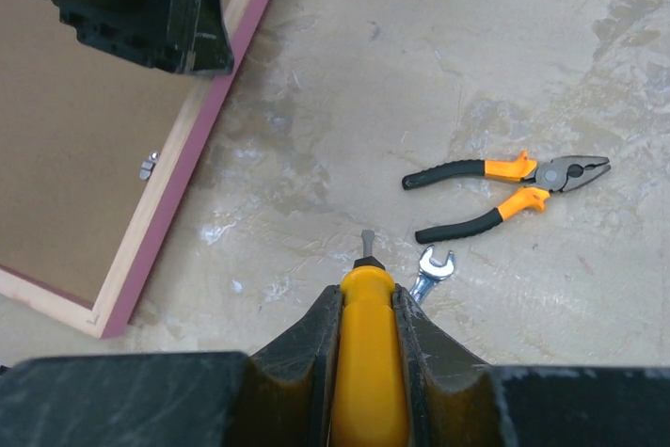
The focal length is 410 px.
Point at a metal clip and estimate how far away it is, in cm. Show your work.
Position in the image: (149, 164)
Edge pixels: (141, 179), (154, 152)
Span in pixels = sqrt((154 - 141)**2 + (179 - 152)**2) = 30 px
Real span ~ 2.4 cm
Distance from the camera = focal length * real span / span in pixels = 410 * 2.4 / 30 = 32.8 cm
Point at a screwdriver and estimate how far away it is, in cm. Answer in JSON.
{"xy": [368, 411], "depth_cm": 8.4}
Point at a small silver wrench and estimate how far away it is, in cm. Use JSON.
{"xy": [435, 272], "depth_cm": 28.8}
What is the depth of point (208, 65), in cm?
27.4
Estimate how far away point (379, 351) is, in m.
0.099
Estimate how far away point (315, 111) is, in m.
0.322
